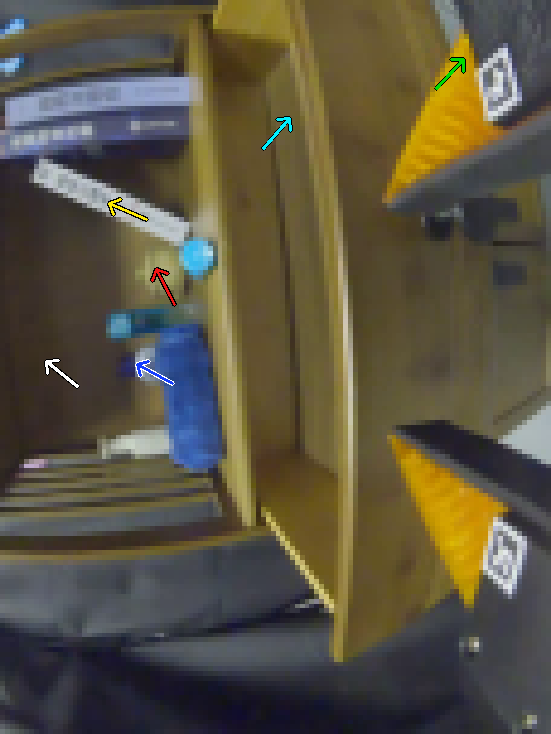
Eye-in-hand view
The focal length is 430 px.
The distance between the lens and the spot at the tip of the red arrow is 56.6 cm.
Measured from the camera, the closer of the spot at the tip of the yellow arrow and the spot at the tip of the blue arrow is the spot at the tip of the yellow arrow.
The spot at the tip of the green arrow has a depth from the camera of 7.8 cm.
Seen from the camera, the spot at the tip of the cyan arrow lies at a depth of 40.8 cm.
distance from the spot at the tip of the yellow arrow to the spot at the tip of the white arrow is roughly 32.4 cm
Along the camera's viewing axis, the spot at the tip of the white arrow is 61.8 cm out.
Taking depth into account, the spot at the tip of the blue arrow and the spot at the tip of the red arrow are 15.8 cm apart.
